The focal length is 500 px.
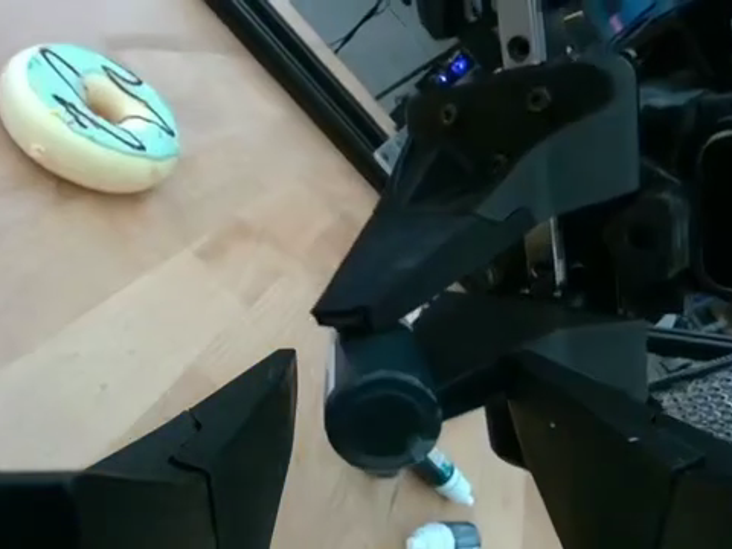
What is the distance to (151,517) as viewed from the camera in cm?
4.6

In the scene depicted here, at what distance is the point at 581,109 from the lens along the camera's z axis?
11.0cm

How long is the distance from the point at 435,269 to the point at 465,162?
0.046m

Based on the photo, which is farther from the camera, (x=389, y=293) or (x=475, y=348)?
(x=475, y=348)

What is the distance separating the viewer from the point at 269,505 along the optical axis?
3.30 inches

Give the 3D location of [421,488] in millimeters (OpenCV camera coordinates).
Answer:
(32, 123, 281)

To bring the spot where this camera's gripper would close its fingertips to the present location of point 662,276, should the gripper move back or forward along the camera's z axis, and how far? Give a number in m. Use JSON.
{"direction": "forward", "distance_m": 0.018}

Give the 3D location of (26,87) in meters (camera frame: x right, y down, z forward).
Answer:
(-0.147, -0.081, 0.209)

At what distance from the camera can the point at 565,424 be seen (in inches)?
3.25

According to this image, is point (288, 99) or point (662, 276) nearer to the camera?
point (662, 276)

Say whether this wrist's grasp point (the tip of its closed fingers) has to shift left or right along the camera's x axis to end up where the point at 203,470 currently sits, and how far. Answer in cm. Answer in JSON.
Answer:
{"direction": "left", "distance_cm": 2.7}

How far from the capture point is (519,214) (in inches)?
4.28

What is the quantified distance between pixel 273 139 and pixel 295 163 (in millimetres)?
25

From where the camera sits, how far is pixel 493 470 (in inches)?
13.47

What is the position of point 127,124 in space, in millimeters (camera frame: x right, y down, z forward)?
(-117, -74, 239)

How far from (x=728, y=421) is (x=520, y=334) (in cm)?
34.0

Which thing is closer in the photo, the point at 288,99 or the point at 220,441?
the point at 220,441

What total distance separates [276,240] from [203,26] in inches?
8.48

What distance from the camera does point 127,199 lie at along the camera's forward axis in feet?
0.816

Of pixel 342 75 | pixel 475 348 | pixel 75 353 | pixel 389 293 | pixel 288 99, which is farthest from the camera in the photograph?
pixel 342 75

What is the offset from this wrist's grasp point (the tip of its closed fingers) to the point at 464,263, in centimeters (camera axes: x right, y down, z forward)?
(1.3, -2.3, -0.8)

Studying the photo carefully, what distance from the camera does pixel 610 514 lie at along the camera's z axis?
0.234ft

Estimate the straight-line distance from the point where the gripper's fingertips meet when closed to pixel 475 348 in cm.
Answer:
1.9

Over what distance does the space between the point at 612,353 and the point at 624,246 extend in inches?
1.14

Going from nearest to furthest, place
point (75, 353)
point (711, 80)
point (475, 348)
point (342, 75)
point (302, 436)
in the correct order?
point (475, 348)
point (711, 80)
point (75, 353)
point (302, 436)
point (342, 75)

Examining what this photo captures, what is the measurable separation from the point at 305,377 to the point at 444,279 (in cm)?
18.2

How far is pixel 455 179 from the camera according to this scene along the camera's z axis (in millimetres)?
126
